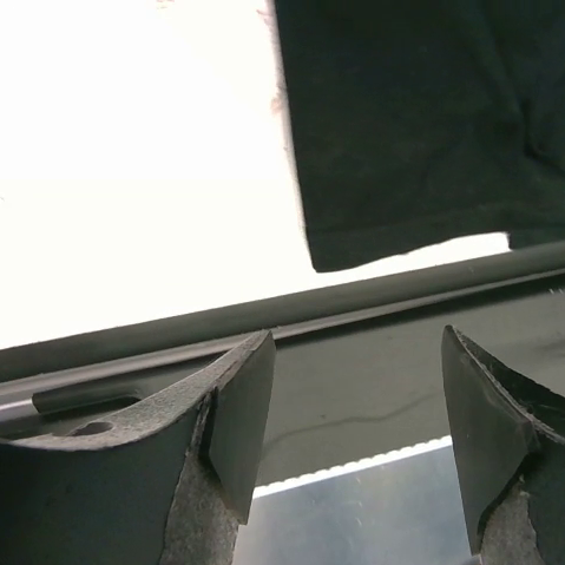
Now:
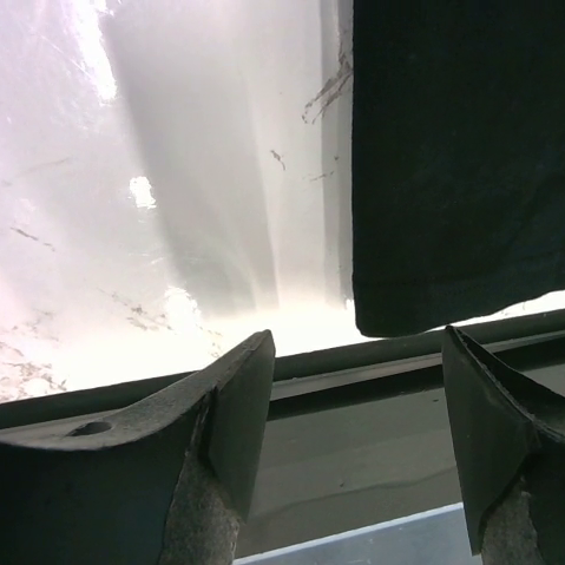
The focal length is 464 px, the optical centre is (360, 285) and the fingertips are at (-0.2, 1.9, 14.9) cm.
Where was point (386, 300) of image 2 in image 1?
[327, 242]
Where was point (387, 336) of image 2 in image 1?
[333, 271]
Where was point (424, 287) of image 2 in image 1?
[354, 232]
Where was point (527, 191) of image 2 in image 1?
[417, 163]
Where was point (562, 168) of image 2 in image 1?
[438, 145]
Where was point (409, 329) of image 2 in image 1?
[348, 263]
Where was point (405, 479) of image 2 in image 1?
[377, 413]
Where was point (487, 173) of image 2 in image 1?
[385, 151]
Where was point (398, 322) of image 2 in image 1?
[338, 259]
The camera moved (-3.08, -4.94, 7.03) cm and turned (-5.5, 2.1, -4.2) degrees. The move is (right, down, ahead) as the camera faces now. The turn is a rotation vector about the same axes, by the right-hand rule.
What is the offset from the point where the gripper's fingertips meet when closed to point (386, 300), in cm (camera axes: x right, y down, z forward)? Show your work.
Match in image 1: (327, 242)
Lens distortion: small
Without the rotation = (327, 242) rotated by (5.5, -2.1, 4.2) degrees = (314, 193)
Shift in y = 193 − 300 = -107 px
Pixels from centre = 193 − 285 = -92 px
Depth = (focal length × move down − pixels from centre × move ahead) / shift = (464 × (-4.94) − (-92) × 7.03) / (-107) = (-2292.16 − (-646.76)) / (-107) = -1645.4 / (-107) = 15.4 cm
Right of the camera = (x − centre x) × depth / focal length = (386 − 360) × 15.4 / 464 = 0.9 cm
Down from the camera = (y − centre y) × depth / focal length = (300 − 285) × 15.4 / 464 = 0.5 cm
From the fingertips = (right, down, depth) − fingertips = (0.9, 0.5, 15.4) − (-0.2, 1.9, 14.9) = (1.1, -1.4, 0.5) cm
Between the fingers? maybe
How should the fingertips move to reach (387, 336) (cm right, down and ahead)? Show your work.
Match in image 1: (333, 271)
Lens distortion: small
Without the rotation = (333, 271) rotated by (5.5, -2.1, 4.2) degrees = (318, 223)
Shift in y = 223 − 336 = -113 px
Pixels from centre = 223 − 285 = -62 px
Depth = (focal length × move down − pixels from centre × move ahead) / shift = (464 × (-4.94) − (-62) × 7.03) / (-113) = (-2292.16 − (-435.86)) / (-113) = -1856.3 / (-113) = 16.4 cm
Right of the camera = (x − centre x) × depth / focal length = (387 − 360) × 16.4 / 464 = 1.0 cm
Down from the camera = (y − centre y) × depth / focal length = (336 − 285) × 16.4 / 464 = 1.8 cm
From the fingertips = (right, down, depth) − fingertips = (1.0, 1.8, 16.4) − (-0.2, 1.9, 14.9) = (1.2, -0.1, 1.5) cm
Between the fingers? maybe
